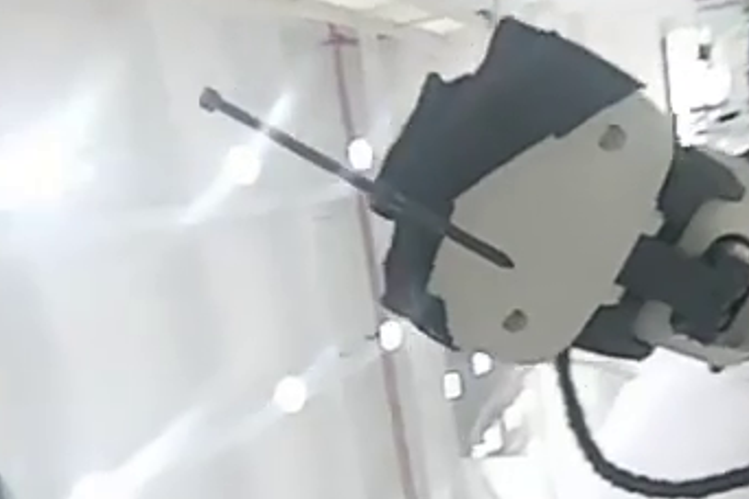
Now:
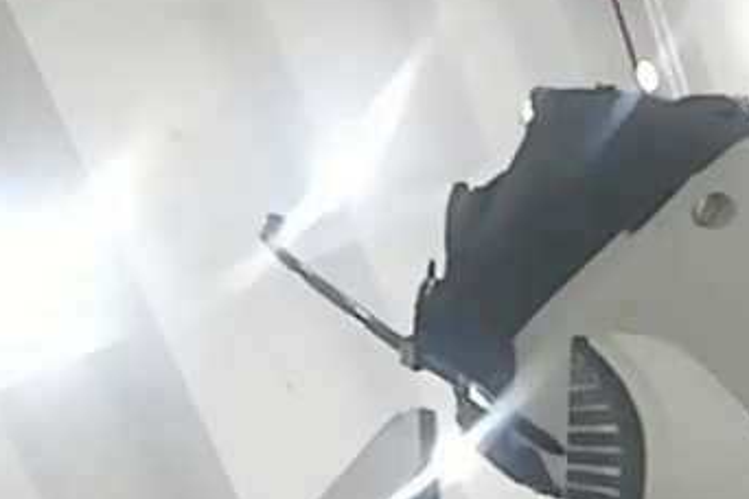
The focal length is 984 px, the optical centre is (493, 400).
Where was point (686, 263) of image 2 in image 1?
[578, 179]
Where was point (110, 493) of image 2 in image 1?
out of view
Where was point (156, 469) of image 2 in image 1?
out of view
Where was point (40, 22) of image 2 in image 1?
out of view
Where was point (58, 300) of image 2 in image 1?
out of view
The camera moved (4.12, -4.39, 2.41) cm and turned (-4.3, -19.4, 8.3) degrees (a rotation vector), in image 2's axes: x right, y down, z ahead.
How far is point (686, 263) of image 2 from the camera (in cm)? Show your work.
In image 1: (578, 179)
Lens distortion: small
With the camera's turn undone = (578, 179) rotated by (4.3, 19.4, -8.3) degrees = (899, 39)
Disparity in y = 39 - 263 = -224 px
Pixels from centre = 39 - 400 = -361 px
Depth = (focal length * move down - pixels from centre * move ahead) / disparity = (984 * (-4.39) - (-361) * 2.41) / (-224) = (-4319.76 - (-870.01)) / (-224) = -3449.75 / (-224) = 15.4 cm
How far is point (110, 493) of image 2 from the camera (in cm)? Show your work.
In image 1: out of view, so can't triangulate
Estimated depth ~ 482.2 cm
